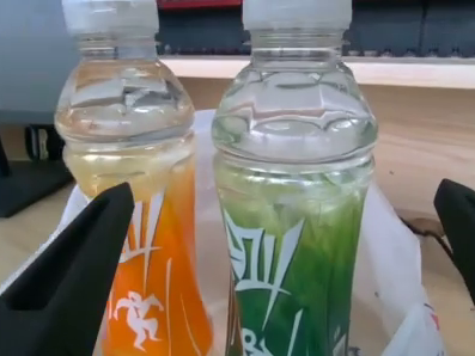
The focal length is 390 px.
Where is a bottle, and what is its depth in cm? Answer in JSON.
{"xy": [296, 122], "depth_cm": 14.3}
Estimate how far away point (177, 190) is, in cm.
19.6
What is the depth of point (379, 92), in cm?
43.2
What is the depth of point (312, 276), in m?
0.163
